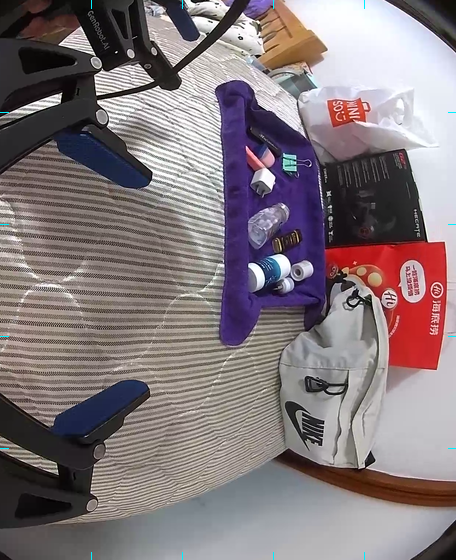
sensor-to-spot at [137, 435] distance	0.20 m
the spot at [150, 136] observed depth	0.22 m
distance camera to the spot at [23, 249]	0.14 m
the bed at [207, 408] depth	0.26 m
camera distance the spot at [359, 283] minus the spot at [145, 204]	0.16 m
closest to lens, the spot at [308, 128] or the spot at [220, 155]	The spot at [220, 155]
